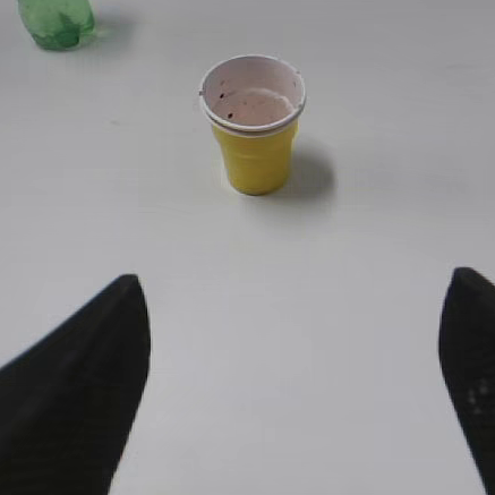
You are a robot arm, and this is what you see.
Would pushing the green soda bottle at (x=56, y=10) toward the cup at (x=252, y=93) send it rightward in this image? yes
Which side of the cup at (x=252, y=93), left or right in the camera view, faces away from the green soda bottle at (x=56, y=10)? right
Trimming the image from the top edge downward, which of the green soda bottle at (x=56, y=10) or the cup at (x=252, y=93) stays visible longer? the cup
